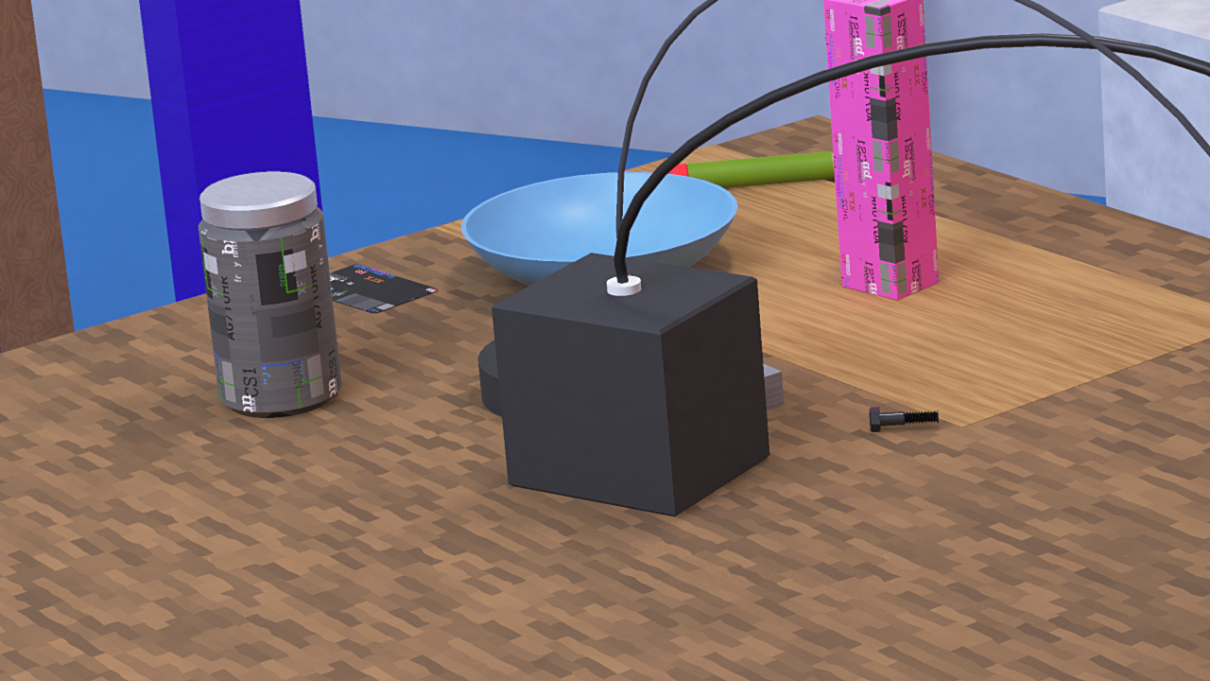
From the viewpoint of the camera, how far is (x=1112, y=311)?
2.54 meters

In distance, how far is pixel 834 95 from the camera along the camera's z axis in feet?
8.44

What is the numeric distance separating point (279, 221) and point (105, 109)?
366.6 centimetres

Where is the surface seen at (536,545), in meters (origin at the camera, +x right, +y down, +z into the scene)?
(-0.037, 0.110, 2.266)

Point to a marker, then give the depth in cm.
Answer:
[762,169], 281.3 cm

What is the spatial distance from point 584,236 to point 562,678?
66.7 centimetres

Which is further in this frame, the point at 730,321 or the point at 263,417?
the point at 263,417

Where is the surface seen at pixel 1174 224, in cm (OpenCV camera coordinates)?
(62.4, -12.7, 459.8)

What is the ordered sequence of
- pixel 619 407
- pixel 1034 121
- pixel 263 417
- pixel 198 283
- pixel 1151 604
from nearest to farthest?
pixel 1151 604 < pixel 619 407 < pixel 263 417 < pixel 198 283 < pixel 1034 121

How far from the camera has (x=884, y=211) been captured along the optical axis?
2.57 meters

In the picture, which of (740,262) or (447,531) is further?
(740,262)

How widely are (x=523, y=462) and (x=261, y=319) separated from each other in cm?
21.1

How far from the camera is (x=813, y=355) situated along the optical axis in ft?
8.23

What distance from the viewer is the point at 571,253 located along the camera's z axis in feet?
8.89

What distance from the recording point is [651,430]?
2275 mm

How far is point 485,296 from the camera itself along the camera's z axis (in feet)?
8.72

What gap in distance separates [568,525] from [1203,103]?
2.34 m

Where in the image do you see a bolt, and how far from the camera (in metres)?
[898, 418], 2.379 metres

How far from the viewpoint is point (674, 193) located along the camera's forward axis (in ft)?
8.94
